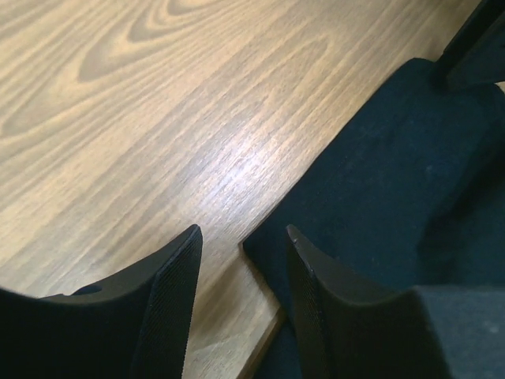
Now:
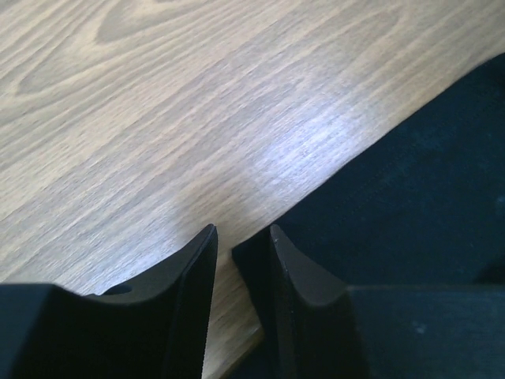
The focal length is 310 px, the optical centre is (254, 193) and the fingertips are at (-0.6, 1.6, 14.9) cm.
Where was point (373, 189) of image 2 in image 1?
[342, 174]
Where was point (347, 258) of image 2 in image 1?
[336, 232]
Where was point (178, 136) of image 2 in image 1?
[173, 156]
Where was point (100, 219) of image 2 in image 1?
[110, 246]
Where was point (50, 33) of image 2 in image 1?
[30, 76]
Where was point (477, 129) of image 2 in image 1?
[401, 119]
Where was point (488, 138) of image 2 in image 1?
[411, 124]
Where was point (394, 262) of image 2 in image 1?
[370, 228]
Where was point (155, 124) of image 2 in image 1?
[148, 148]
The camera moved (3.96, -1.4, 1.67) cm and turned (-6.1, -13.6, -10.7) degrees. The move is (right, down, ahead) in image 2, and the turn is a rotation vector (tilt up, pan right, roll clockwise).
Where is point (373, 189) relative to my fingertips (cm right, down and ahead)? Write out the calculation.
In image 1: (342, 174)
Lens distortion: small
With the camera's turn undone = (342, 174) rotated by (6.1, 13.6, 10.7) degrees = (436, 163)
Shift in x = 436 - 373 = 63 px
Pixels from centre = 436 - 254 = 182 px
Depth = (focal length · move right - pixels from centre · move ahead) / shift = (310 · 3.96 - 182 · 1.67) / 63 = (1227.6 - 303.94) / 63 = 923.66 / 63 = 14.7 cm
Right of the camera = (x - centre x) · depth / focal length = (373 - 254) · 14.7 / 310 = 5.6 cm
Down from the camera = (y - centre y) · depth / focal length = (189 - 193) · 14.7 / 310 = -0.2 cm
From the fingertips = (right, down, depth) - fingertips = (5.6, -0.2, 14.7) - (-0.6, 1.6, 14.9) = (6.2, -1.8, -0.2) cm
Between the fingers? no
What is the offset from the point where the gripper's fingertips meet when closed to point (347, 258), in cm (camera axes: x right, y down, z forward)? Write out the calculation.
In image 1: (336, 232)
Lens distortion: small
With the camera's turn undone = (336, 232) rotated by (6.1, 13.6, 10.7) degrees = (413, 224)
Shift in x = 413 - 347 = 66 px
Pixels from centre = 413 - 254 = 159 px
Depth = (focal length · move right - pixels from centre · move ahead) / shift = (310 · 3.96 - 159 · 1.67) / 66 = (1227.6 - 265.53) / 66 = 962.07 / 66 = 14.6 cm
Right of the camera = (x - centre x) · depth / focal length = (347 - 254) · 14.6 / 310 = 4.4 cm
Down from the camera = (y - centre y) · depth / focal length = (258 - 193) · 14.6 / 310 = 3.1 cm
From the fingertips = (right, down, depth) - fingertips = (4.4, 3.1, 14.6) - (-0.6, 1.6, 14.9) = (5.0, 1.5, -0.3) cm
Between the fingers? maybe
